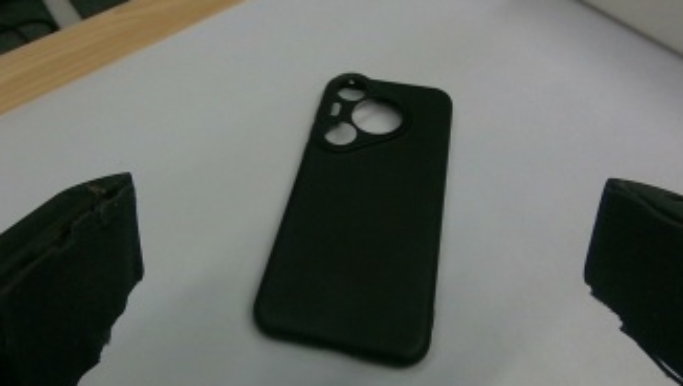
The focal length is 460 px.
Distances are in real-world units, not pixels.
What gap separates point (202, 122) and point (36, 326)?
0.740 feet

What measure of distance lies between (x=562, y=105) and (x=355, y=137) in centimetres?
13.2

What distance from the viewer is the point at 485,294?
214mm

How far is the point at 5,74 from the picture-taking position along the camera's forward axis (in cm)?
32.3

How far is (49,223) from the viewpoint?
2.62 inches

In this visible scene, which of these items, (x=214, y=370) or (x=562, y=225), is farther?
(x=562, y=225)

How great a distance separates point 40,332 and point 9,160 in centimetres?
25.2

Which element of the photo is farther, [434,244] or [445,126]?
[445,126]

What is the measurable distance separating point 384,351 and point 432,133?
0.123m

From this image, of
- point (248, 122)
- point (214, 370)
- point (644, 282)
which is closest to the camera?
point (644, 282)

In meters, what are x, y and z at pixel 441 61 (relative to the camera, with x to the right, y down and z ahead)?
(0.066, -0.087, 0.304)

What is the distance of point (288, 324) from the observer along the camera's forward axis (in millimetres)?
196

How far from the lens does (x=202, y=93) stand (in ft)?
0.941

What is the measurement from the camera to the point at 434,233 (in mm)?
221

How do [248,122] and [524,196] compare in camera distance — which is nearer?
[524,196]

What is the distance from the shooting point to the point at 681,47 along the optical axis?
11.79 inches

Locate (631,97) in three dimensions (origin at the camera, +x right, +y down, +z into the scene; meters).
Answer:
(0.179, -0.059, 0.286)

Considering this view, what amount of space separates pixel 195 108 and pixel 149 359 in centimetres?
15.1

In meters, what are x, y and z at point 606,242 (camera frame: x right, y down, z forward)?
(0.048, 0.009, 0.085)

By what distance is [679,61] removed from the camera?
303 millimetres

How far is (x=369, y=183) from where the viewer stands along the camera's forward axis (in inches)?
9.30

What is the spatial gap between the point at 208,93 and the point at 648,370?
10.59 inches

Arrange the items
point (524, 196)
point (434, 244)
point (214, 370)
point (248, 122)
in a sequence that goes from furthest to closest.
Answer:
point (248, 122)
point (524, 196)
point (434, 244)
point (214, 370)
